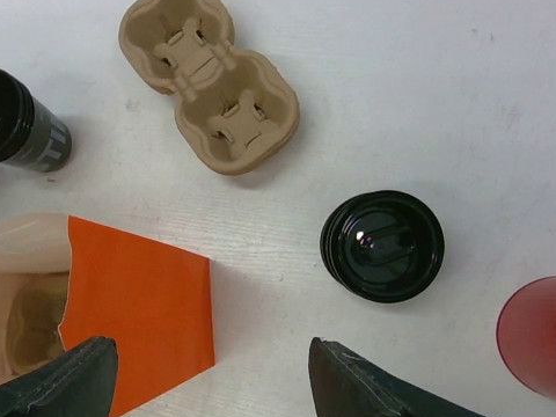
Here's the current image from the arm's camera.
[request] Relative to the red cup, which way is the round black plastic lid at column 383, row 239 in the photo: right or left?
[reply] left
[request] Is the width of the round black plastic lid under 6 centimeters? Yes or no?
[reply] no
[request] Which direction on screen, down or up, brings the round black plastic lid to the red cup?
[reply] down
